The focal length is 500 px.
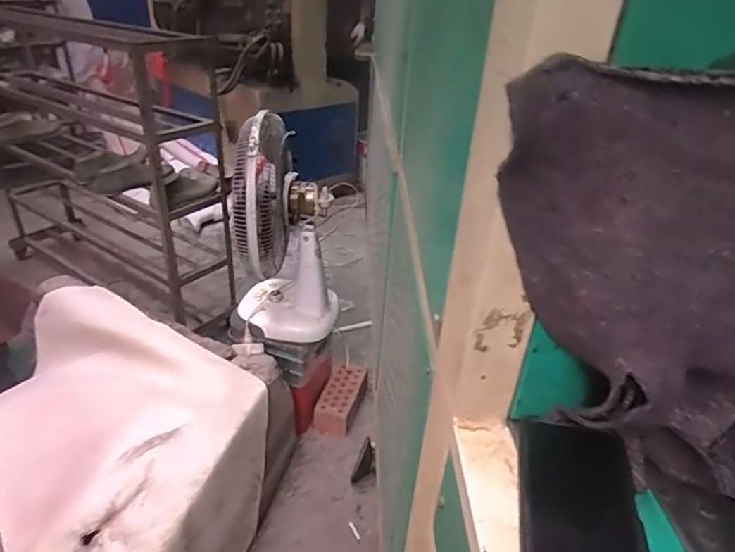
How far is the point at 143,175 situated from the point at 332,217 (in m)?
1.356

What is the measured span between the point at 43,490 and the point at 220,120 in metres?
1.867

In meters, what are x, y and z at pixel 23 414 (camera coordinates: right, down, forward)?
(-0.891, 0.358, 1.298)

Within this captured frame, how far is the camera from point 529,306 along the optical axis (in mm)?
382

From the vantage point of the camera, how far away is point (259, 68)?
2.571 metres

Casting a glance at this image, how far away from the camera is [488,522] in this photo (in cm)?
35.9

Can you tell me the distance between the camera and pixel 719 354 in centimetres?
36.4

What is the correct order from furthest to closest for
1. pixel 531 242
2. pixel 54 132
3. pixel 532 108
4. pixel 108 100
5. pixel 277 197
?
pixel 54 132 > pixel 108 100 > pixel 277 197 > pixel 531 242 > pixel 532 108

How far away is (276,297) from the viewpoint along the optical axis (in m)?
1.436

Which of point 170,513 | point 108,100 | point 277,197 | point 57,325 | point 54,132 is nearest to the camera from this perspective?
point 170,513

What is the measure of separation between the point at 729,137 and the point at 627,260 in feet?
0.304

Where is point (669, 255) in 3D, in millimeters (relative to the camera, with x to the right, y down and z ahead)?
(197, -13, 327)

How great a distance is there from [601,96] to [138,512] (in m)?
1.003

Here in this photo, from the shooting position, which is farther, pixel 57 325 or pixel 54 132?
pixel 54 132

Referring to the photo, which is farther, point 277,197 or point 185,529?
point 277,197

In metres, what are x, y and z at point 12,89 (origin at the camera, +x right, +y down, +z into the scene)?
(-1.444, -0.760, 2.036)

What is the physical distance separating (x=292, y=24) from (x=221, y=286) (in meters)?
1.393

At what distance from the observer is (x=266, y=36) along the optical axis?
8.148ft

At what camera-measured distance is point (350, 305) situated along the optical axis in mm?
2089

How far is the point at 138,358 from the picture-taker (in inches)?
53.87

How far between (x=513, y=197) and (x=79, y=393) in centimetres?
137.0

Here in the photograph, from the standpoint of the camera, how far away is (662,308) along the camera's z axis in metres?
0.333

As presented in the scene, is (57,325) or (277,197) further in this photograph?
(57,325)
